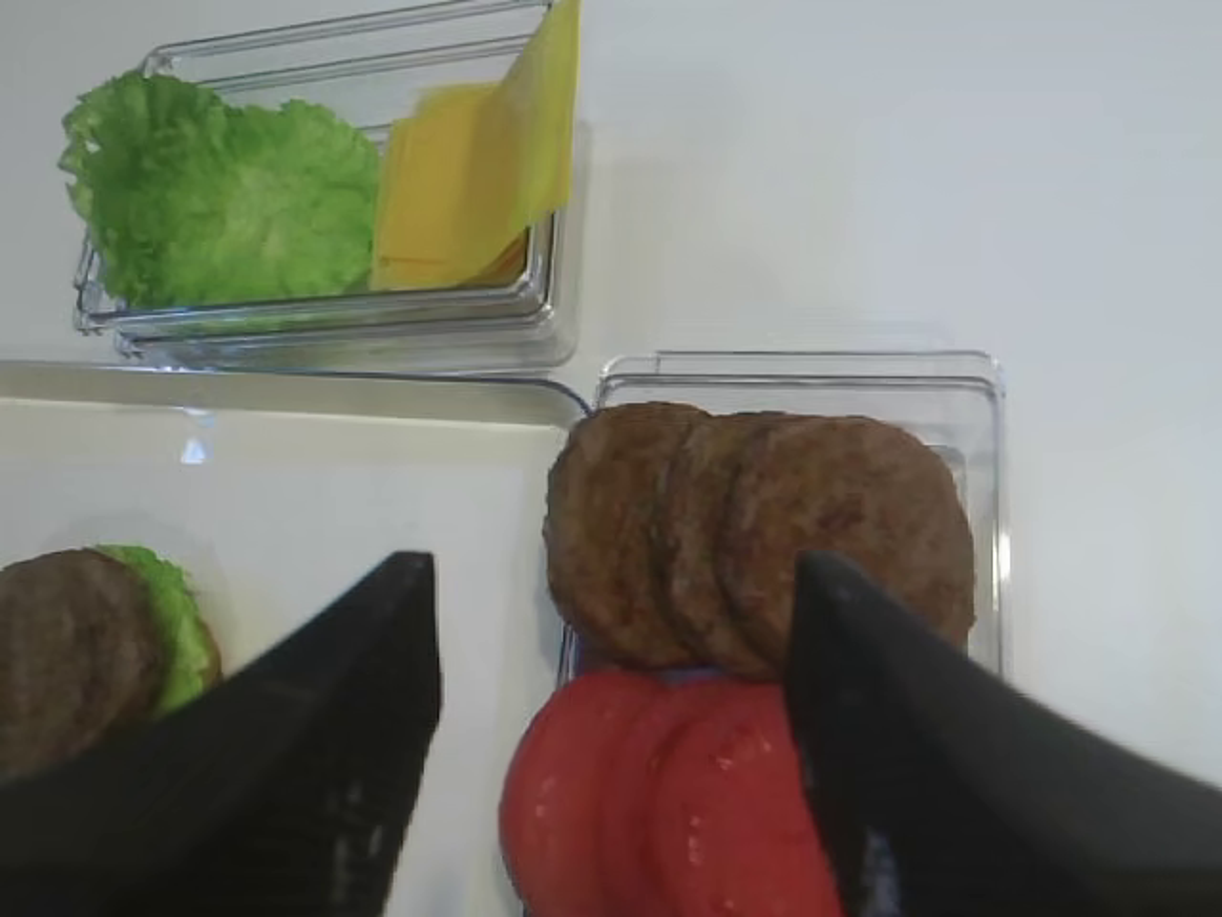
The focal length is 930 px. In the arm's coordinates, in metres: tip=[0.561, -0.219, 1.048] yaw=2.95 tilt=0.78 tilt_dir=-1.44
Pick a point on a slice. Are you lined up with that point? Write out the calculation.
Slice: at (562, 759)
Going straight down, the gripper lands at: (797, 715)
Gap right in the image ~ -0.063 m
Gap up in the image ~ -0.015 m
Image right, in the arm's axes = (cos(yaw), sin(yaw)) = (cos(2.95), sin(2.95)) = (-0.982, 0.190)
Image up, in the arm's axes = (-sin(yaw), cos(yaw)) = (-0.190, -0.982)
Move = gap right * image right + gap up * image up = -0.063 * (-0.982, 0.190) + (-0.015) * (-0.190, -0.982) = (0.065, 0.003) m
Target = tip + move = (0.561, -0.219) + (0.065, 0.003) = (0.626, -0.216) m
Length of the move = sqrt(0.065**2 + 0.003**2) = 0.065 m
Lined up (within 0.02 m)? 0.065 >= 0.02, so no
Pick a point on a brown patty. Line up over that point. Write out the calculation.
Brown patty: at (846, 486)
Going straight down, the gripper lands at: (797, 715)
Gap right in the image ~ 0.024 m
Gap up in the image ~ 0.069 m
Image right, in the arm's axes = (cos(yaw), sin(yaw)) = (cos(2.95), sin(2.95)) = (-0.982, 0.190)
Image up, in the arm's axes = (-sin(yaw), cos(yaw)) = (-0.190, -0.982)
Move = gap right * image right + gap up * image up = 0.024 * (-0.982, 0.190) + 0.069 * (-0.190, -0.982) = (-0.037, -0.063) m
Target = tip + move = (0.561, -0.219) + (-0.037, -0.063) = (0.524, -0.282) m
Length of the move = sqrt((-0.037)**2 + (-0.063)**2) = 0.073 m
Lined up to begin with (within 0.02 m)? 0.073 >= 0.02, so no
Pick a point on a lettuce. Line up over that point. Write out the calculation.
Lettuce: at (210, 201)
Going straight down, the gripper lands at: (797, 715)
Gap right in the image ~ -0.238 m
Gap up in the image ~ 0.217 m
Image right, in the arm's axes = (cos(yaw), sin(yaw)) = (cos(2.95), sin(2.95)) = (-0.982, 0.190)
Image up, in the arm's axes = (-sin(yaw), cos(yaw)) = (-0.190, -0.982)
Move = gap right * image right + gap up * image up = -0.238 * (-0.982, 0.190) + 0.217 * (-0.190, -0.982) = (0.192, -0.258) m
Target = tip + move = (0.561, -0.219) + (0.192, -0.258) = (0.753, -0.477) m
Length of the move = sqrt(0.192**2 + (-0.258)**2) = 0.322 m
Lined up to begin with (within 0.02 m)? 0.322 >= 0.02, so no
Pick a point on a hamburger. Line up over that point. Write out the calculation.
Hamburger: at (107, 644)
Going straight down, the gripper lands at: (797, 715)
Gap right in the image ~ -0.243 m
Gap up in the image ~ 0.025 m
Image right, in the arm's axes = (cos(yaw), sin(yaw)) = (cos(2.95), sin(2.95)) = (-0.982, 0.190)
Image up, in the arm's axes = (-sin(yaw), cos(yaw)) = (-0.190, -0.982)
Move = gap right * image right + gap up * image up = -0.243 * (-0.982, 0.190) + 0.025 * (-0.190, -0.982) = (0.234, -0.071) m
Target = tip + move = (0.561, -0.219) + (0.234, -0.071) = (0.795, -0.290) m
Length of the move = sqrt(0.234**2 + (-0.071)**2) = 0.245 m
Lined up to begin with (within 0.02 m)? 0.245 >= 0.02, so no
